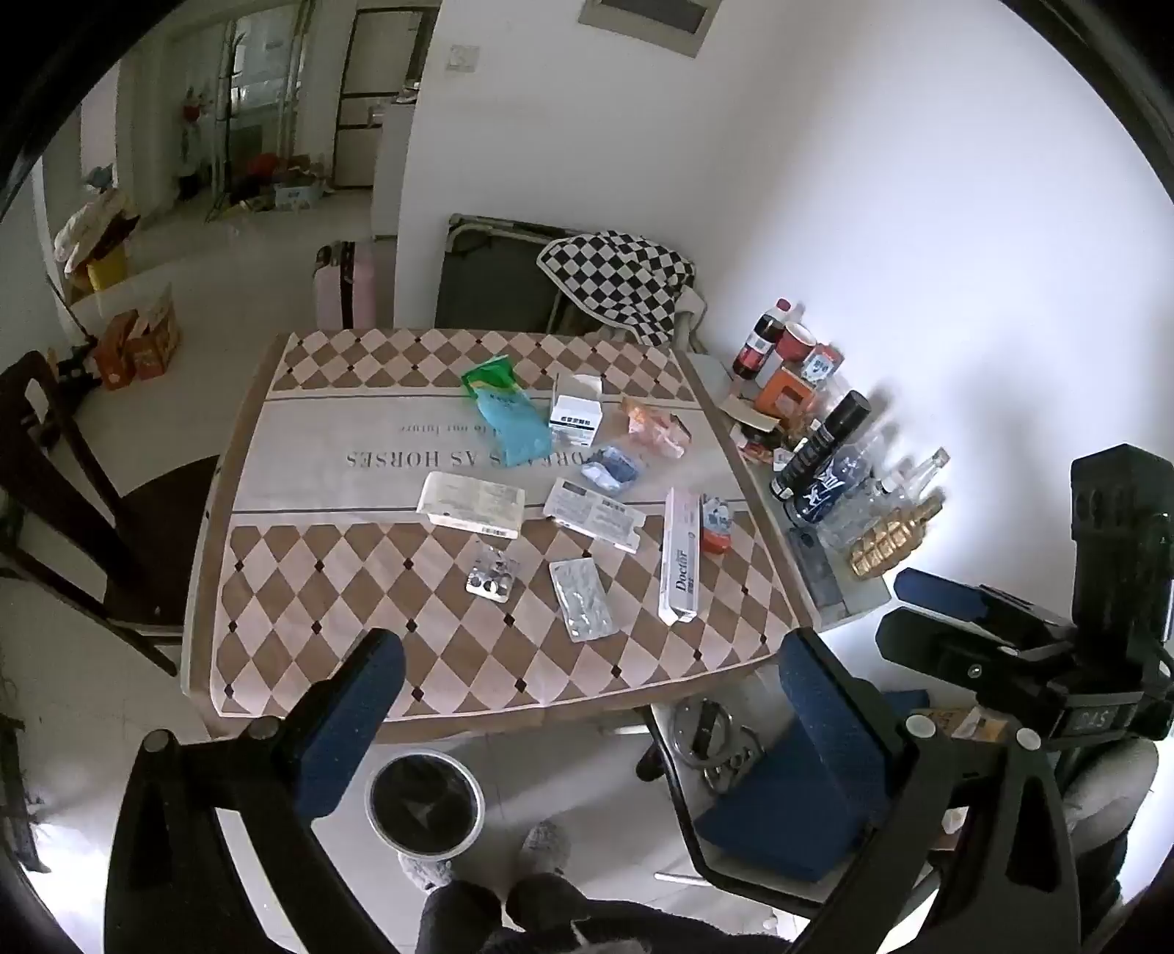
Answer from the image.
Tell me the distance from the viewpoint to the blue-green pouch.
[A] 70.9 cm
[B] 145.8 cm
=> [A]
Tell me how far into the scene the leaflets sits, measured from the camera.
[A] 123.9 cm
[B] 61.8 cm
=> [B]
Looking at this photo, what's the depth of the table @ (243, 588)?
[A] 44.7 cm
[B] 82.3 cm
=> [A]
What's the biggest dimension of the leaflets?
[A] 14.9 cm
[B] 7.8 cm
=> [A]
